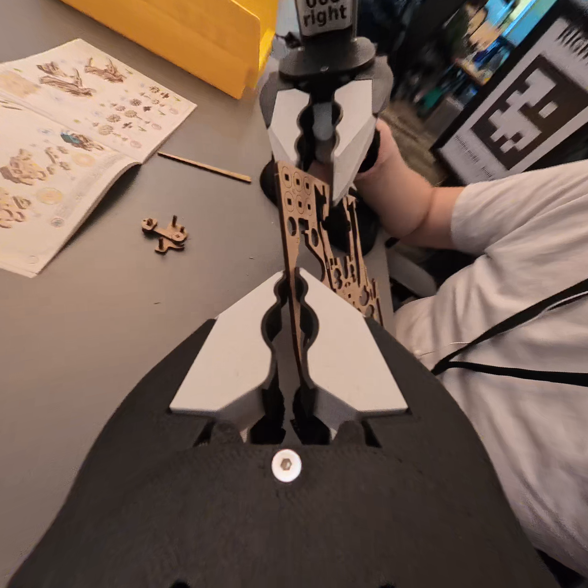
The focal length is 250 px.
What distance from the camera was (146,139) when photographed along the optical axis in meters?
0.268

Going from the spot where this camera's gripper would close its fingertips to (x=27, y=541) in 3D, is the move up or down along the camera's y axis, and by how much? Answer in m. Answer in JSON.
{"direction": "down", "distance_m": 0.135}

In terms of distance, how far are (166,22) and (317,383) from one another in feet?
1.597

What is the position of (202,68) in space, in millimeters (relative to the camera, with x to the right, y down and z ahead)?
(-134, -331, 362)

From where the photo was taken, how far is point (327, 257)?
163mm

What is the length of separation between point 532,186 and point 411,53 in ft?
6.574

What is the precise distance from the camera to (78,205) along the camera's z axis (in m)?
0.196

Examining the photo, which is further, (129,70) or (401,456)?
(129,70)

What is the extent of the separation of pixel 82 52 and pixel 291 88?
299mm

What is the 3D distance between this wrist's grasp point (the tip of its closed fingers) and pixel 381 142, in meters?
0.214

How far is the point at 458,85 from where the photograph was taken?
3.651 metres

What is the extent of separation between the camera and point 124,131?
26.0 centimetres

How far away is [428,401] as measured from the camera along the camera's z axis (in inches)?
2.60

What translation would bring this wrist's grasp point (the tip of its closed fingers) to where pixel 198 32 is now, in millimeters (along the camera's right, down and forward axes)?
(-126, -332, 174)

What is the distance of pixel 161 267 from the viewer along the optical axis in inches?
8.39

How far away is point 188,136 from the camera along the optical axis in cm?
30.5

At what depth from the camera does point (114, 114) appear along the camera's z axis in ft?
0.869

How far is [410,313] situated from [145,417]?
414mm

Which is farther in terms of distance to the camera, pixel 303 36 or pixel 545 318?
pixel 545 318

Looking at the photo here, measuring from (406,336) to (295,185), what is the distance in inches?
12.84

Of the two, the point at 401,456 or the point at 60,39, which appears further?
the point at 60,39

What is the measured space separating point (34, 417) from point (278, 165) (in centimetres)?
19.4

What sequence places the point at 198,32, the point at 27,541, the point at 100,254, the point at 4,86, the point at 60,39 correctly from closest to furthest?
the point at 27,541 → the point at 100,254 → the point at 4,86 → the point at 60,39 → the point at 198,32

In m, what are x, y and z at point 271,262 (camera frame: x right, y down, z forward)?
(-0.024, -0.035, 0.271)

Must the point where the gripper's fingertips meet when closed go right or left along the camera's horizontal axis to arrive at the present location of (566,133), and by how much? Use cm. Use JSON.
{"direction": "right", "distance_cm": 52.7}

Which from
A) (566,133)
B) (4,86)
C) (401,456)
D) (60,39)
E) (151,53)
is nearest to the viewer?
(401,456)

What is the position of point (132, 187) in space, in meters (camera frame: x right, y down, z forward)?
(-0.155, -0.103, 0.238)
